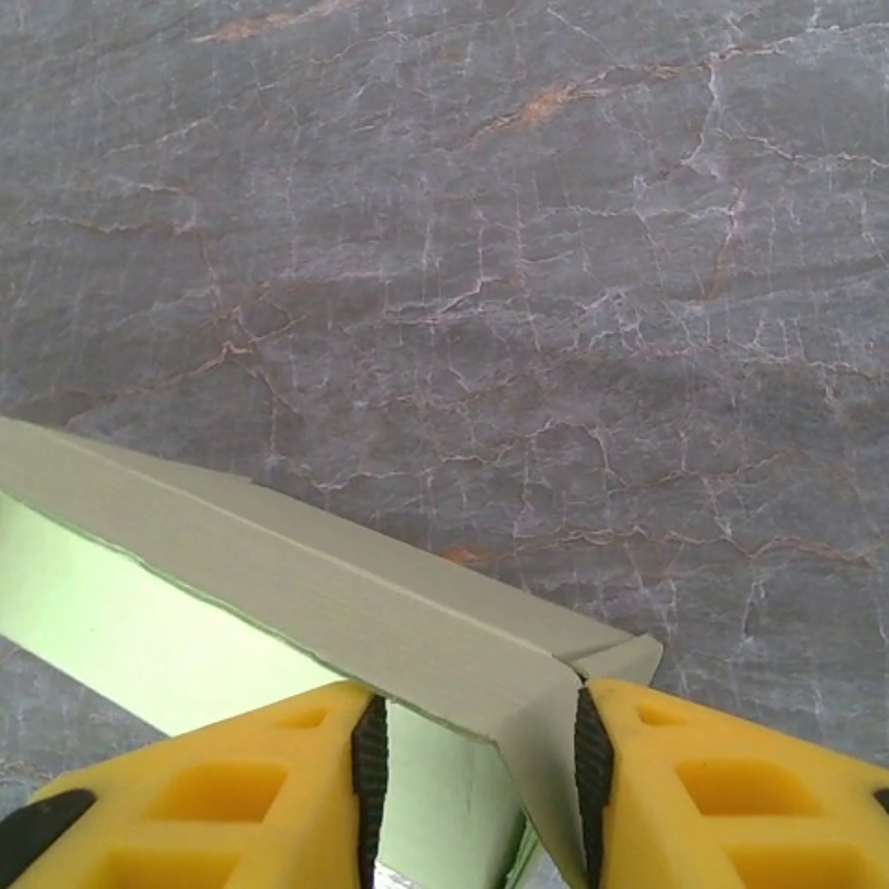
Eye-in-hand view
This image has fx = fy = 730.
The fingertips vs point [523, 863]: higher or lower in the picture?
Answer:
higher
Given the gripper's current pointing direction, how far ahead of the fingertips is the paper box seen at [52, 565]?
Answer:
4.9 centimeters
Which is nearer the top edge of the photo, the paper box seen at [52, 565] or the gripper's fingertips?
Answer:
the paper box seen at [52, 565]
